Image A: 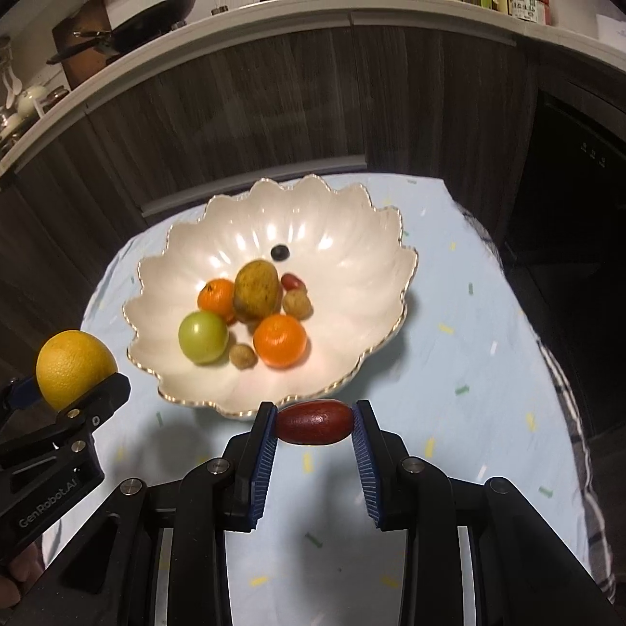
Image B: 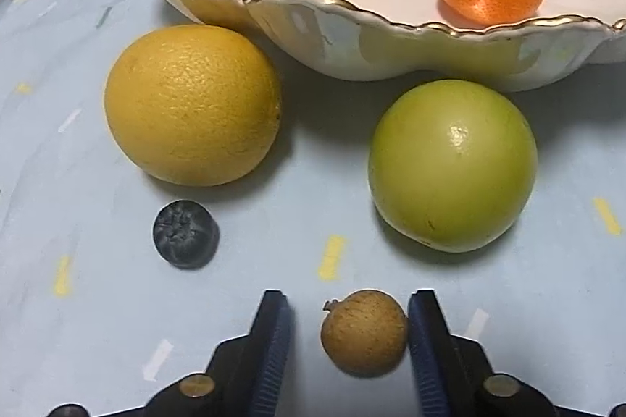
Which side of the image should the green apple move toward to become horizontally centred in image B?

Left.

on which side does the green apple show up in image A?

Left.

